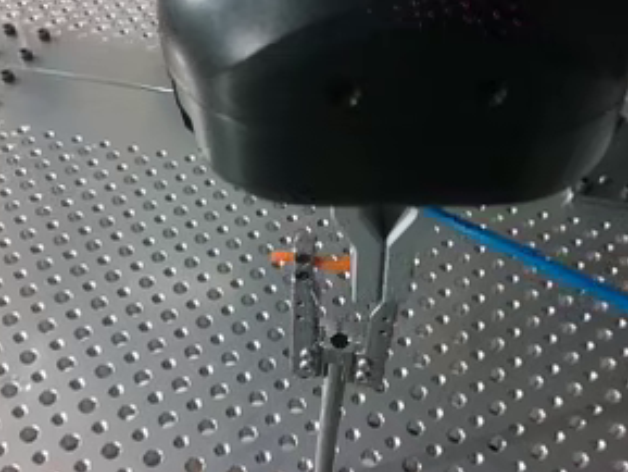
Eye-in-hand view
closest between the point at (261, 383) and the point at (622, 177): The point at (261, 383)
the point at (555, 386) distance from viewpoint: 34.3 cm
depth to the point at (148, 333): 35.7 cm
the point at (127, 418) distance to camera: 32.8 cm
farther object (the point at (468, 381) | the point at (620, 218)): The point at (620, 218)
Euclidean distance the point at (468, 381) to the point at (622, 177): 21.0 cm
